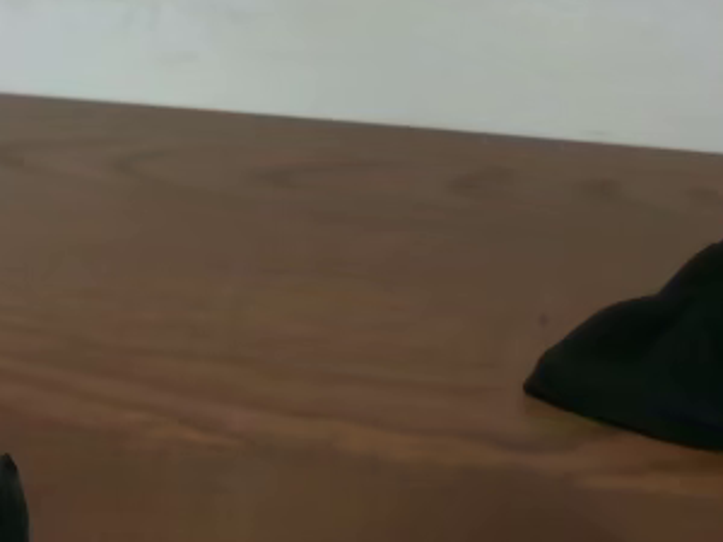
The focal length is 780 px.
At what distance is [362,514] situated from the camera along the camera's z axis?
0.307 meters

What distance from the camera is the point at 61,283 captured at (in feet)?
1.418

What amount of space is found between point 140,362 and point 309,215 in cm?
16.1

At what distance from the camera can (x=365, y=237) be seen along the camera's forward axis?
1.571 ft

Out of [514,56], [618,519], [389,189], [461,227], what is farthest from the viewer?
[514,56]

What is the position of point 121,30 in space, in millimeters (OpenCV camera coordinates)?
(-185, -187, 606)

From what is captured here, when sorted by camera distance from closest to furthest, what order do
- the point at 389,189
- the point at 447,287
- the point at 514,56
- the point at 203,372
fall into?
the point at 203,372 < the point at 447,287 < the point at 389,189 < the point at 514,56

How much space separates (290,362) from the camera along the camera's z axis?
38.1 cm

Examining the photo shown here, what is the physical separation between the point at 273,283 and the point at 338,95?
0.229 m

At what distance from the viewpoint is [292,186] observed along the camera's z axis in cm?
53.0

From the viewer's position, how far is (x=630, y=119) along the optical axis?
1.949ft

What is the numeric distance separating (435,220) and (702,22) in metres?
0.253

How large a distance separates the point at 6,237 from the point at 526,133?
0.379 m

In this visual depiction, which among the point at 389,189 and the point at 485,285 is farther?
the point at 389,189

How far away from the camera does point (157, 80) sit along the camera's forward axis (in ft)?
2.054

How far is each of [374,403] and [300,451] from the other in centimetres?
4.4

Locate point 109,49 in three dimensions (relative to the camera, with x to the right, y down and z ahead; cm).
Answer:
(-19.7, -17.5, 61.7)

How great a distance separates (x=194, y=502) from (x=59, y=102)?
0.436 meters

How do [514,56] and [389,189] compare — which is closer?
[389,189]

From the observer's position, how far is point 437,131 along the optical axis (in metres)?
0.616

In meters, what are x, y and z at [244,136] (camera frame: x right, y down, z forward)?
(-0.088, -0.103, 0.595)

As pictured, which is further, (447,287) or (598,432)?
(447,287)

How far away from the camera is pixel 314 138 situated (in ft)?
1.953
